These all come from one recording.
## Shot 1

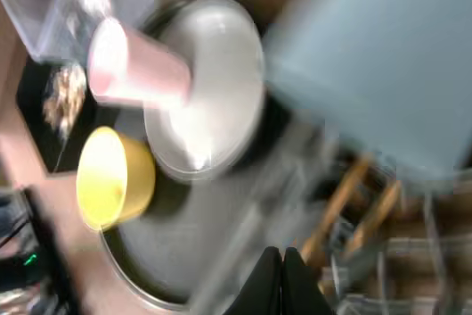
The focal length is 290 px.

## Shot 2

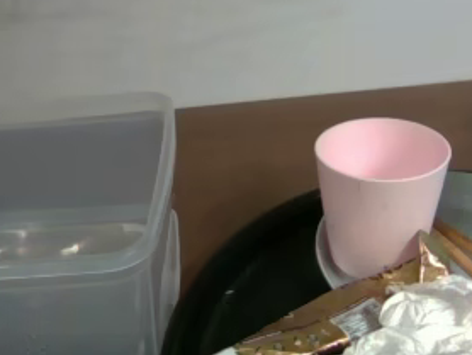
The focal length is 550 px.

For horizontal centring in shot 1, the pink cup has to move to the right.
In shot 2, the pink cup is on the right.
